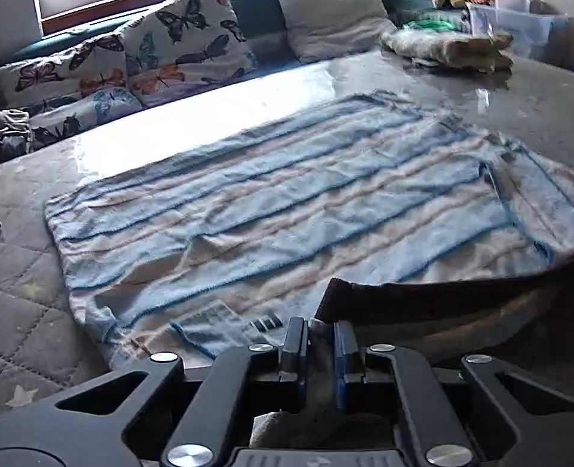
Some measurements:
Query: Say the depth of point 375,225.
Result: 32.3 centimeters.
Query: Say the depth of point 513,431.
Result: 6.4 centimeters.
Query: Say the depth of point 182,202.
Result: 38.4 centimeters.
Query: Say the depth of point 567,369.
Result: 19.7 centimeters.
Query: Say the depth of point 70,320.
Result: 27.4 centimeters.
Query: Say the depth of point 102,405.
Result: 8.2 centimeters.
